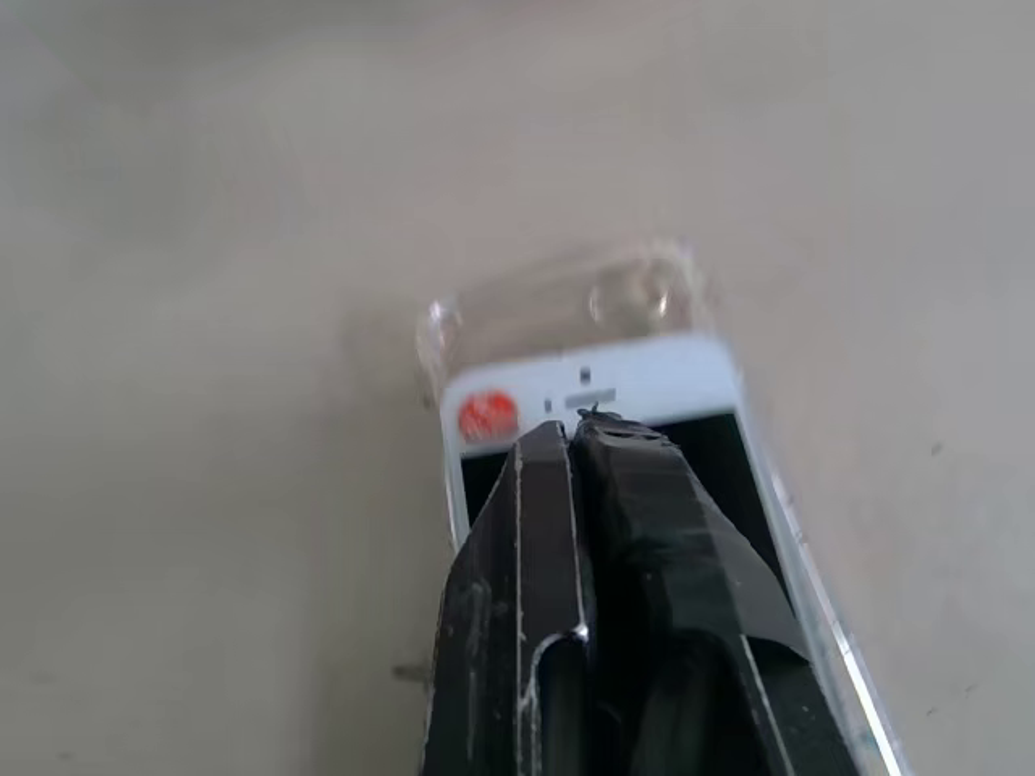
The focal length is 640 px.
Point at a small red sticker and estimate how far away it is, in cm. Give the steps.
Location: (487, 419)
Edges: (457, 420), (517, 411)
Apparent span = sqrt((517 - 457)^2 + (420 - 411)^2) = 61 px
Real span: about 1.1 cm
Depth = focal length * real span / apparent span = 640 * 1.1 / 61 = 11.5 cm
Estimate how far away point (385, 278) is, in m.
0.141
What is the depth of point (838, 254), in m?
0.129
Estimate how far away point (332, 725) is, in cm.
10.8
